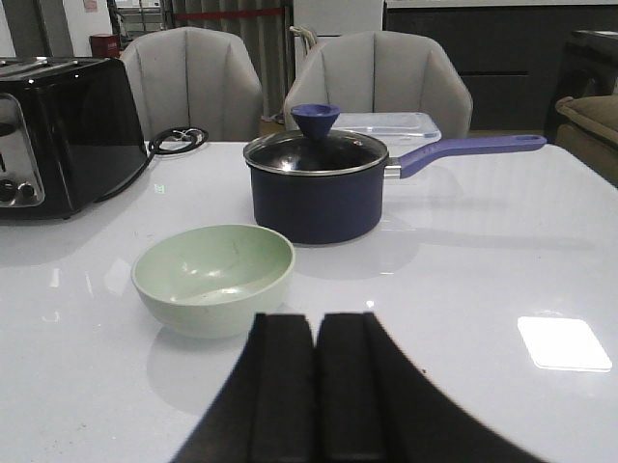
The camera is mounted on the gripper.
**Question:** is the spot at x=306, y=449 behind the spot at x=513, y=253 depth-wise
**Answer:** no

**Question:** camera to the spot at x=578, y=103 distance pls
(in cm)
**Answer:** Its depth is about 153.3 centimetres.

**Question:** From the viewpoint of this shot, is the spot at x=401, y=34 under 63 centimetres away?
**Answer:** no

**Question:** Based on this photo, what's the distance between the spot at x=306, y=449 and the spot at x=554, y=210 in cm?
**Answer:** The distance is about 62.7 centimetres.

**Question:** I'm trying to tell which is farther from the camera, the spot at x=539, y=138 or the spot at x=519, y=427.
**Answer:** I think the spot at x=539, y=138.

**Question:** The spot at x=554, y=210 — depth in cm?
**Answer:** I'd estimate 61.2 centimetres.

